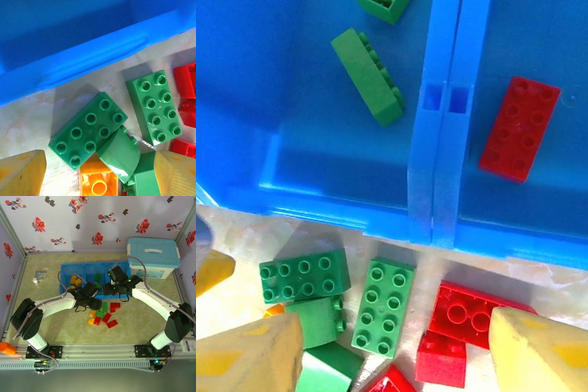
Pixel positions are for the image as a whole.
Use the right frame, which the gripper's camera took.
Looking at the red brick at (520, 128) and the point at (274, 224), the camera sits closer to the red brick at (520, 128).
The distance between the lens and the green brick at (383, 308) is twenty-three centimetres.
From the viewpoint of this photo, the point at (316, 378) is twenty-two centimetres away.
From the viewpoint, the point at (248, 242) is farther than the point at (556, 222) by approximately five centimetres.
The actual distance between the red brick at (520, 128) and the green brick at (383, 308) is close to fifteen centimetres.
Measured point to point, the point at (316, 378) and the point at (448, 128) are nineteen centimetres apart.
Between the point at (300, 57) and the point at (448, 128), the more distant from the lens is the point at (300, 57).
